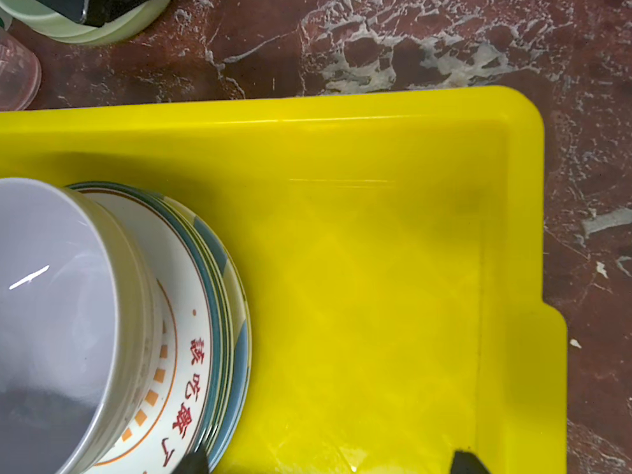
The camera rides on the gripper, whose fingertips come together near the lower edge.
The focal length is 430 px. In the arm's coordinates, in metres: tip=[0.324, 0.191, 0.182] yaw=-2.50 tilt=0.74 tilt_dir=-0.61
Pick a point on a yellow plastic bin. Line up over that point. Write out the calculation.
Yellow plastic bin: at (367, 201)
Going straight down, the gripper lands at: (398, 385)
Error right in the image ≈ -0.014 m
Error up in the image ≈ 0.103 m
Image right, in the arm's axes = (cos(yaw), sin(yaw)) = (cos(-2.50), sin(-2.50)) = (-0.801, -0.598)
Image up, in the arm's axes = (-sin(yaw), cos(yaw)) = (0.598, -0.801)
Move = error right * image right + error up * image up = -0.014 * (-0.801, -0.598) + 0.103 * (0.598, -0.801) = (0.073, -0.074) m
Target = tip + move = (0.324, 0.191) + (0.073, -0.074) = (0.397, 0.117) m
Distance to move = sqrt(0.073^2 + (-0.074)^2) = 0.104 m
Lined up before moving (within 0.02 m)? 0.104 >= 0.02, so no
